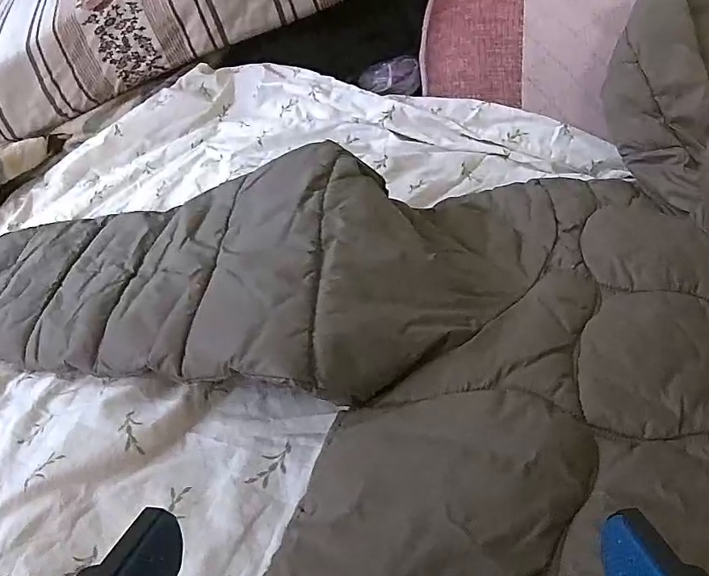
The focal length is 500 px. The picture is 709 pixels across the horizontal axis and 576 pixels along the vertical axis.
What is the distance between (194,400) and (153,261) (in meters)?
0.111

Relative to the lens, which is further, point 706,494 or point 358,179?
point 358,179

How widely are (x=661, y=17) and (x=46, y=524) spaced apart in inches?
19.84

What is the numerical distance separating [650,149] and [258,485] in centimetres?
34.9

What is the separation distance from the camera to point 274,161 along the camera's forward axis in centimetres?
32.3

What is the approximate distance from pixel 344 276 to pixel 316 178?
0.267 feet

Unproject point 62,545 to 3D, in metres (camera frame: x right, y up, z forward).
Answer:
(-0.141, -0.113, 0.181)

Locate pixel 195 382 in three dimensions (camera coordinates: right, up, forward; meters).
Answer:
(-0.077, -0.043, 0.228)

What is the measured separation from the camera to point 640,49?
0.304 metres

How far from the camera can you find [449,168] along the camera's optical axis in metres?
0.424

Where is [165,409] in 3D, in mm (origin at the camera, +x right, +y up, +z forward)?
(-97, -59, 236)

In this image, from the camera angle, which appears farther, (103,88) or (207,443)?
(103,88)

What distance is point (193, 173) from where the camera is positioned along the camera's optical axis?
441 millimetres

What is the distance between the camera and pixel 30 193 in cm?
48.3

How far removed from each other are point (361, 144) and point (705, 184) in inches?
11.93

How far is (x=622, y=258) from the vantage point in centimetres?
26.7

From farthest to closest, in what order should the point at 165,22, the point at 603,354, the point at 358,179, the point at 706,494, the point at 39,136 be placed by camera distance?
the point at 39,136 > the point at 165,22 > the point at 358,179 > the point at 603,354 > the point at 706,494

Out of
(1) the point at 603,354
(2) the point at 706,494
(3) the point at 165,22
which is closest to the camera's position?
(2) the point at 706,494

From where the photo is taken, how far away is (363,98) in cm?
46.5

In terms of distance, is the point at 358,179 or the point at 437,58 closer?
the point at 358,179

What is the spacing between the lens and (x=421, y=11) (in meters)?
0.510

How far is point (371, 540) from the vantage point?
0.153 meters

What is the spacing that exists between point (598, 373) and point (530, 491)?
0.072 m
